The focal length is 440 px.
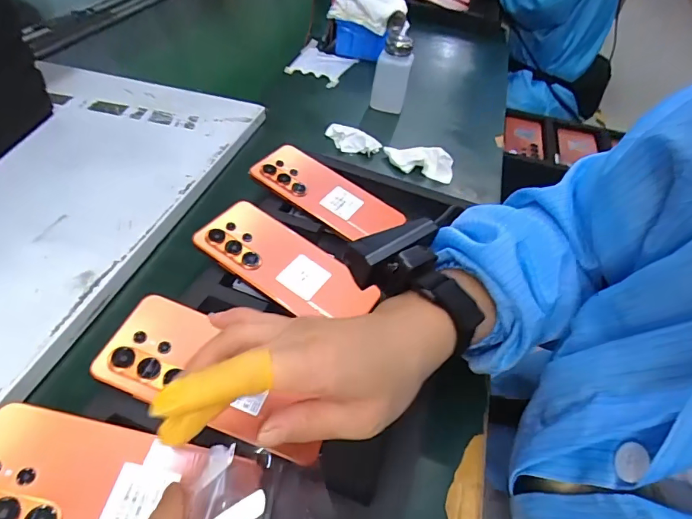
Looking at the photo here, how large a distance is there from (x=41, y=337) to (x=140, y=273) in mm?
98

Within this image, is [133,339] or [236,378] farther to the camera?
[133,339]

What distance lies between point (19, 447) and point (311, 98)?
605 mm

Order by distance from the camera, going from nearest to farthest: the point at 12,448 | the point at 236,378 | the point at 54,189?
the point at 236,378
the point at 12,448
the point at 54,189

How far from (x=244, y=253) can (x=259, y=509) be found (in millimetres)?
231

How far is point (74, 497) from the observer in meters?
0.252

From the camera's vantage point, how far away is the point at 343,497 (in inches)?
10.88

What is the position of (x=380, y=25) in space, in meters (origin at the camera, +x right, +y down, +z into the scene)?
(0.060, -0.424, 0.795)

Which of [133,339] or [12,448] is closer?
[12,448]

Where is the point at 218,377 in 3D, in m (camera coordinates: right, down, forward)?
(-0.062, 0.057, 0.211)

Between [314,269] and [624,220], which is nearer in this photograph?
[624,220]

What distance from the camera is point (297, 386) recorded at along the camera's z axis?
0.722 ft

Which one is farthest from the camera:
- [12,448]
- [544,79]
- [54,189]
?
[544,79]

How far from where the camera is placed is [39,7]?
1.323 meters

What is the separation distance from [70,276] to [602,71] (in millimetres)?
1491

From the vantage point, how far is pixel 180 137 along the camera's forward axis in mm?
558

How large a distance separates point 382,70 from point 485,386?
49.0cm

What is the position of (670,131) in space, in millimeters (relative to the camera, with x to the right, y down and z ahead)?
(178, -70, 246)

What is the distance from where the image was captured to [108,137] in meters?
0.543

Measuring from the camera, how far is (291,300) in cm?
38.2

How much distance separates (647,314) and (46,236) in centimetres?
48.8

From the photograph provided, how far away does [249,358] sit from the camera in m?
0.217

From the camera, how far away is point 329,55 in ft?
2.763
